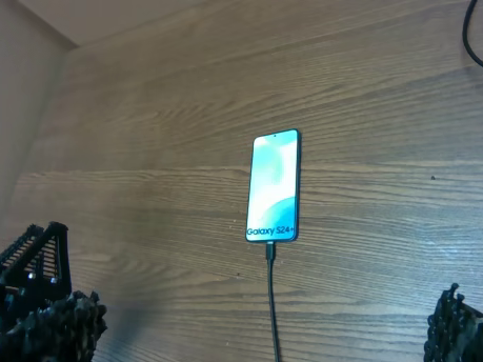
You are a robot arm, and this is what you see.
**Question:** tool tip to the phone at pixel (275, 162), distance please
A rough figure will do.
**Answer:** Distance is 0.40 m.

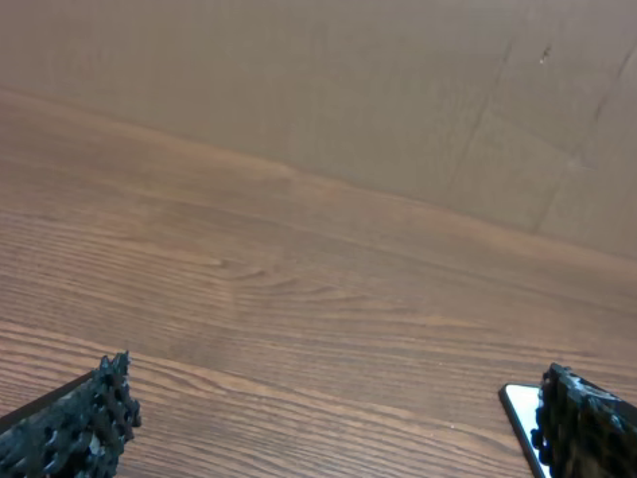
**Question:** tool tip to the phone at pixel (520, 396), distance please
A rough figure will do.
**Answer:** Distance is 0.29 m.

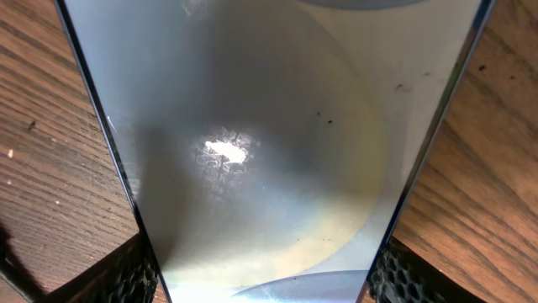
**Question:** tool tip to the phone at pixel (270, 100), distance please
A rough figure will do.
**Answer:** Distance is 0.06 m.

